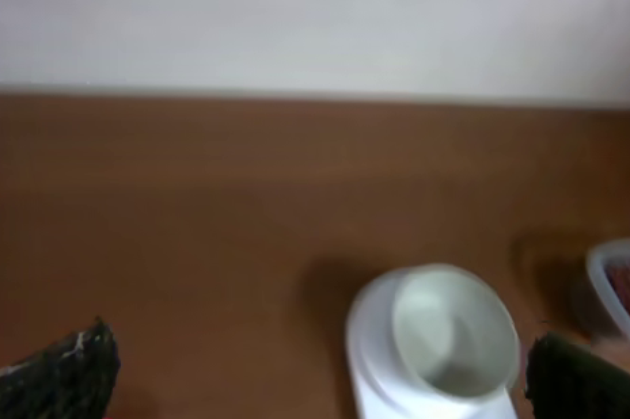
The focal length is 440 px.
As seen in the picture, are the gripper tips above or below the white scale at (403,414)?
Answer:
above
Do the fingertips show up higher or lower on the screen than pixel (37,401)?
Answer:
higher
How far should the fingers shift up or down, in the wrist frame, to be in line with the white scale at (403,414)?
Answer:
27.7 cm down
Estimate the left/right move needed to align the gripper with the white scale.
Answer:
6.6 cm right
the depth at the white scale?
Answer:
39.7 cm
